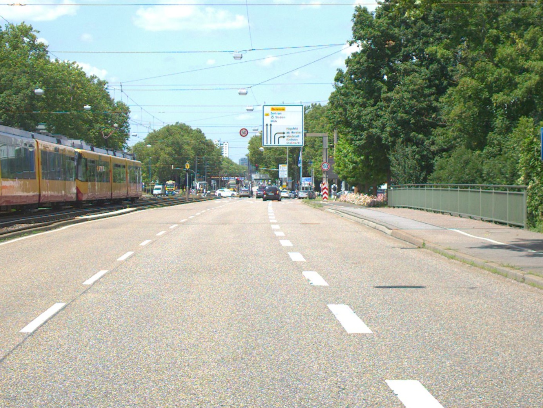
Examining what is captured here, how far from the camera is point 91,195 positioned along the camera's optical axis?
75.8 m

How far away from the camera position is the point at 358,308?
15.7 meters

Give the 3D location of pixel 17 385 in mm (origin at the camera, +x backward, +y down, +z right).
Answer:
(-9682, 1299, -1841)

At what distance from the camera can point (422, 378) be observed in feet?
33.5

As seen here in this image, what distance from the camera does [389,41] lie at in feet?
250

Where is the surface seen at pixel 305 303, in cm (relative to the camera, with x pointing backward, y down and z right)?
(-1638, 120, 42)

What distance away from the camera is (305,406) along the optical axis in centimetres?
895

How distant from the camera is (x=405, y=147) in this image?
74.1 metres

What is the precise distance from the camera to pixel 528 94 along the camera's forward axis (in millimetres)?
64066

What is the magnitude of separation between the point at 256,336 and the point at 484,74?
57.5 metres

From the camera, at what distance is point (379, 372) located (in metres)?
10.6

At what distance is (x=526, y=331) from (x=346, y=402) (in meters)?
4.95

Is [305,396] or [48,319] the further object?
[48,319]

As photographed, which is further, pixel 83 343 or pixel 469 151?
pixel 469 151

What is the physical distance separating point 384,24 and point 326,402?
6810 centimetres

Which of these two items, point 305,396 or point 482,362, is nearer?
point 305,396

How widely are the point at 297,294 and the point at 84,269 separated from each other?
527 cm

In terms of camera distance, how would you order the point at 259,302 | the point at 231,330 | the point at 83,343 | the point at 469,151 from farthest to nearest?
the point at 469,151 → the point at 259,302 → the point at 231,330 → the point at 83,343

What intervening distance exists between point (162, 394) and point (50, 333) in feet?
12.2

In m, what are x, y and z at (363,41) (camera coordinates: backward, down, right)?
(-75.59, -9.02, 5.15)

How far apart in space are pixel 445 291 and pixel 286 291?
2.14 meters

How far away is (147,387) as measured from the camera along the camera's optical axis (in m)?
9.64

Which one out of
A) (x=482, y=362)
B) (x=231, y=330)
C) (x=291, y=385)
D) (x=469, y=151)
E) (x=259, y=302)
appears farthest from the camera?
(x=469, y=151)
